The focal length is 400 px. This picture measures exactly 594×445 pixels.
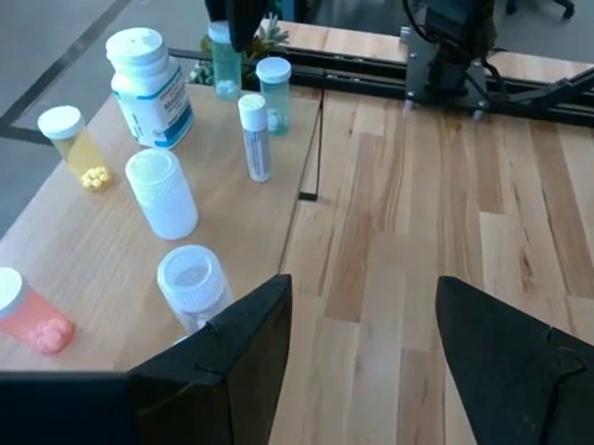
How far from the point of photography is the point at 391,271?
1.453ft

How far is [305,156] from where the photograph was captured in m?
0.345

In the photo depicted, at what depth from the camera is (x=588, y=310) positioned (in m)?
0.405

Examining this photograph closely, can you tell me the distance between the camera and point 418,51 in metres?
0.651

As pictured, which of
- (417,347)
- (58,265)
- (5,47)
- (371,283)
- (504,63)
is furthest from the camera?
(5,47)

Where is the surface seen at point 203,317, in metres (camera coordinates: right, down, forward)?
(-0.052, 0.053, 0.230)

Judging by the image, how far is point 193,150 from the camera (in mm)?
352

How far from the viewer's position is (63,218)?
0.310 m

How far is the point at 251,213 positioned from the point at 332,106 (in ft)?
1.181

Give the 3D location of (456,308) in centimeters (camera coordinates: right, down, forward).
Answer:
(3.7, 2.0, 9.0)

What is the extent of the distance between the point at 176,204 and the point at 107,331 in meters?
0.090

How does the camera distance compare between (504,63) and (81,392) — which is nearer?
(81,392)

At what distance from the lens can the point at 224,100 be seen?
1.280ft

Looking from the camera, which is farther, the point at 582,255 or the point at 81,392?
the point at 582,255

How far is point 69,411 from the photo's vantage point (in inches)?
1.43

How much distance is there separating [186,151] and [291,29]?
0.501 meters

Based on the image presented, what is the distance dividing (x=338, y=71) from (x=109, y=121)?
392 millimetres

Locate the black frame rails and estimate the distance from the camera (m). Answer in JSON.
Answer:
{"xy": [531, 93], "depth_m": 0.572}
